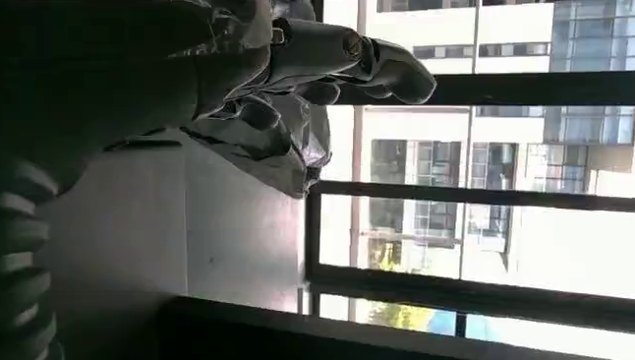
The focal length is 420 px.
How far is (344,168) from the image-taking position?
221.5 cm

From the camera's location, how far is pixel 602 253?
5.820ft

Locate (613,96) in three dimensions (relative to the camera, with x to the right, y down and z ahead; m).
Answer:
(1.207, -0.338, 1.670)

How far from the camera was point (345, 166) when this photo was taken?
221.3 cm

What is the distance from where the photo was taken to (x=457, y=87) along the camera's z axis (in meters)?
1.927

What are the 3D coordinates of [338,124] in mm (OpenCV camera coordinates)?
(112, -288, 2223)

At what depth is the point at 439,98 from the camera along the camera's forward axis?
6.448 feet

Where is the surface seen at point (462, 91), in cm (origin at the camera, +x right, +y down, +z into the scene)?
(66.4, -40.1, 191.9)

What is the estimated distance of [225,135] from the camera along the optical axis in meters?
0.222

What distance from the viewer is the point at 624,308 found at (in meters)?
1.687

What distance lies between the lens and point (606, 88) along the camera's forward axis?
5.501 feet

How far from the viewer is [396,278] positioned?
2.112 meters
